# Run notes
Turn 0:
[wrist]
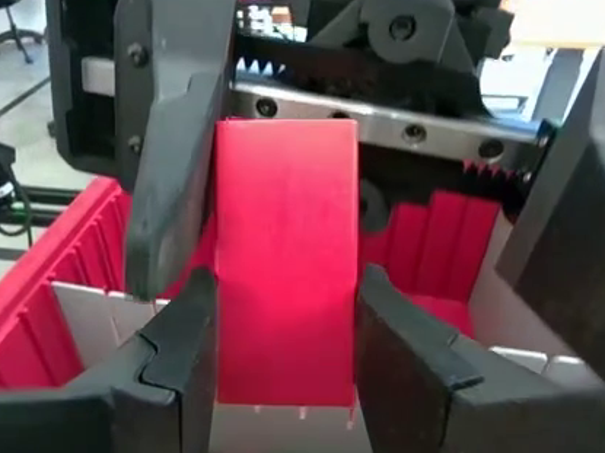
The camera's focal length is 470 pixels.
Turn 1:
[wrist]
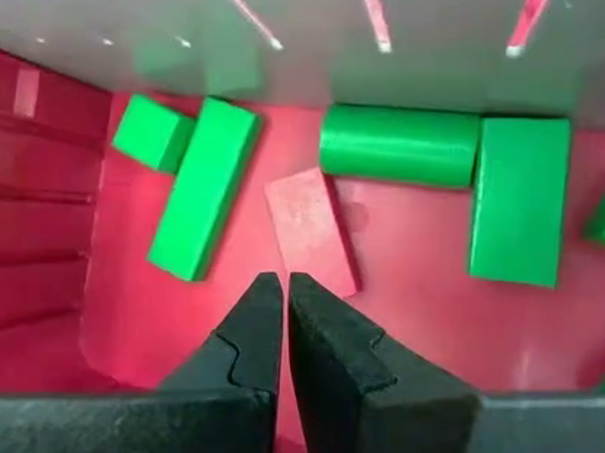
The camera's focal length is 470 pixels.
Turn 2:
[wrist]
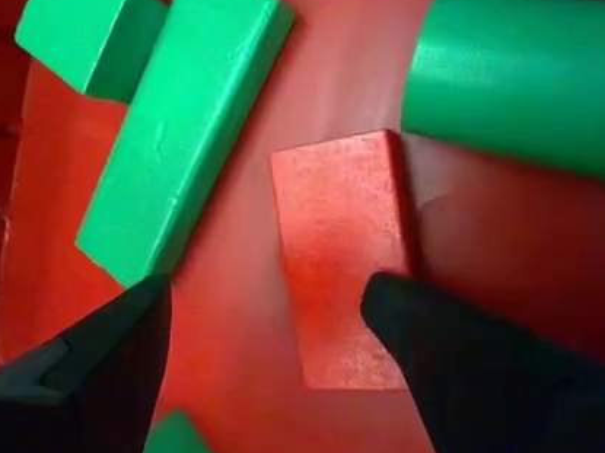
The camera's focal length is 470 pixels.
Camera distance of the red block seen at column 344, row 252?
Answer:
117 millimeters.
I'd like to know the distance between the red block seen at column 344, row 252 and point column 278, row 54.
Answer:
63 millimeters.
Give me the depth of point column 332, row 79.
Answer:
133 millimeters.
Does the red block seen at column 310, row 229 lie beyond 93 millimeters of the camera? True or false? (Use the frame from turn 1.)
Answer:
True.
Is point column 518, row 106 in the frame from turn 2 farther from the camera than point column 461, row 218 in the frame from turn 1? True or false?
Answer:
False.
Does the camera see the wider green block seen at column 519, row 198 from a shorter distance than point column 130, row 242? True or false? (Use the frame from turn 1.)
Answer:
True.
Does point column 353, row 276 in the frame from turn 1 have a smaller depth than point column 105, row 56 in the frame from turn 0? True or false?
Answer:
False.
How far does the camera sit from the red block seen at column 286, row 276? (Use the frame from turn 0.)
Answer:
106 millimeters.
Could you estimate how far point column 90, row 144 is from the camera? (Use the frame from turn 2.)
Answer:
165 millimeters.
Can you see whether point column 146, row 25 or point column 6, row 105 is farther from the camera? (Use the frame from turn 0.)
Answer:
Point column 6, row 105.
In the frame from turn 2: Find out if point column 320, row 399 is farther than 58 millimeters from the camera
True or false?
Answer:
True.
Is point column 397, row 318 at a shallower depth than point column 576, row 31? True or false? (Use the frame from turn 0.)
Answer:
True.
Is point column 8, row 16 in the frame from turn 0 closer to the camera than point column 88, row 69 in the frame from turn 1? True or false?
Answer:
False.
